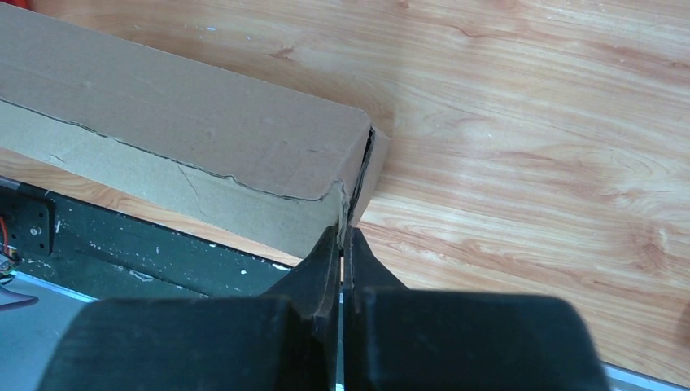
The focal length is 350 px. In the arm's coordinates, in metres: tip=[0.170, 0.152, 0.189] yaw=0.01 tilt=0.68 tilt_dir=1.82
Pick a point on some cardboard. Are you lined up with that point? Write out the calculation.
Cardboard: at (250, 155)
Where the gripper would land if lowered vertically: (374, 169)
Error right in the picture ≈ -0.027 m
Error up in the picture ≈ 0.035 m
Picture right, in the arm's axes = (cos(yaw), sin(yaw)) = (cos(0.01), sin(0.01)) = (1.000, 0.010)
Picture up, in the arm's axes = (-sin(yaw), cos(yaw)) = (-0.010, 1.000)
Move = error right * picture right + error up * picture up = -0.027 * (1.000, 0.010) + 0.035 * (-0.010, 1.000) = (-0.027, 0.035) m
Target = tip + move = (0.170, 0.152) + (-0.027, 0.035) = (0.143, 0.187) m
Length of the move = sqrt((-0.027)^2 + 0.035^2) = 0.044 m
Lined up (within 0.02 m)? 0.044 >= 0.02, so no
